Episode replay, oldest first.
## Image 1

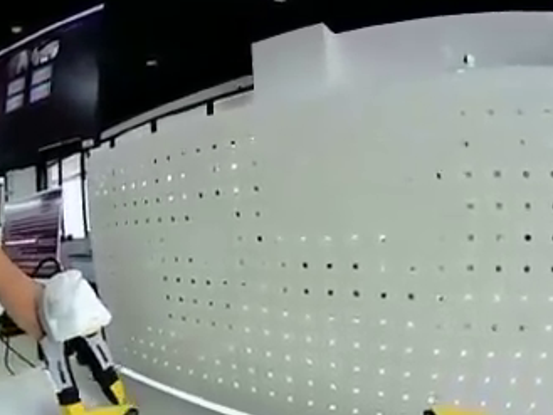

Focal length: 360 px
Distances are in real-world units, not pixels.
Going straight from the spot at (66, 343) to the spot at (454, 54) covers 116.4in.
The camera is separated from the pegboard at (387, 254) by 11.8in.
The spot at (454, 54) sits 93.4in from the camera.
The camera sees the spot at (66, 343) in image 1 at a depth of 13.9in.
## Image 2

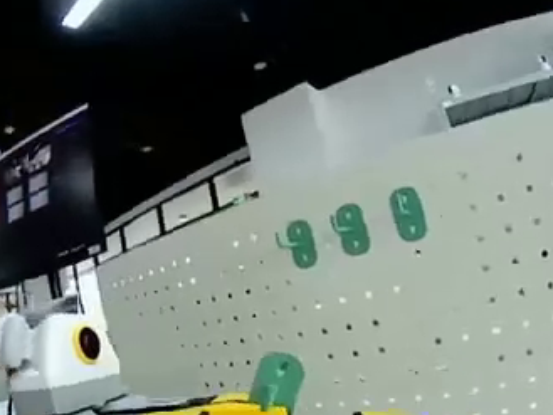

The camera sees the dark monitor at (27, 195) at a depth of 28.1in.
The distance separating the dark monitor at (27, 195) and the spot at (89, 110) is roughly 10.2in.
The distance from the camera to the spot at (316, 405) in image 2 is 12.4in.
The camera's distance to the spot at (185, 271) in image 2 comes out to 16.3in.
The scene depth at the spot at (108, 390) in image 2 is 7.7in.
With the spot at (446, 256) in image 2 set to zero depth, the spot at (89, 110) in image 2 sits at 18.6in.
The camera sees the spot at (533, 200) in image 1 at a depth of 9.2in.
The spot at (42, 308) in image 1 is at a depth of 12.9in.
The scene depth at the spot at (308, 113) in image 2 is 116.1in.
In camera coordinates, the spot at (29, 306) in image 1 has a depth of 13.4in.
